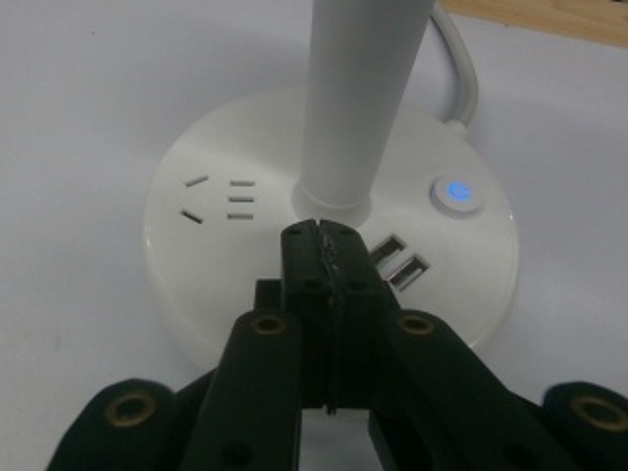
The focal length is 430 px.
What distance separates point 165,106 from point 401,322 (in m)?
0.164

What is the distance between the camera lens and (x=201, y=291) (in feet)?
0.377

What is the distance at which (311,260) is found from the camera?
0.289ft

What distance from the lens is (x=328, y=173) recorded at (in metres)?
0.098

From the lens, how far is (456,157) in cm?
15.2

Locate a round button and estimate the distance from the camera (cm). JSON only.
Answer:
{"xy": [456, 193], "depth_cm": 14.0}

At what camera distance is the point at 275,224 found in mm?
128

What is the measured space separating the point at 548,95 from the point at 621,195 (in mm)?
66

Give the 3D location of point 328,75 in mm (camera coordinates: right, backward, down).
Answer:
(2, -75, -28)

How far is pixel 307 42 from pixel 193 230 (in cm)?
15.4

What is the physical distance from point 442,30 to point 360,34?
0.686ft

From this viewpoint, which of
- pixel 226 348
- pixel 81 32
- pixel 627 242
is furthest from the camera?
pixel 81 32

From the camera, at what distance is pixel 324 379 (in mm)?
79

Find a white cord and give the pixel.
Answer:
(462, 69)

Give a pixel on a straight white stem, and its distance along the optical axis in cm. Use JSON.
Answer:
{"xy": [360, 93], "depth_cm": 7.5}

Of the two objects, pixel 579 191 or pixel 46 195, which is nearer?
pixel 46 195

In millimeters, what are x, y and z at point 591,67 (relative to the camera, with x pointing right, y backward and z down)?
(153, -250, -93)

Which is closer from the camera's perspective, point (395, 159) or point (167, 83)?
point (395, 159)

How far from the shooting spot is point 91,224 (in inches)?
6.09

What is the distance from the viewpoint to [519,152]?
205mm
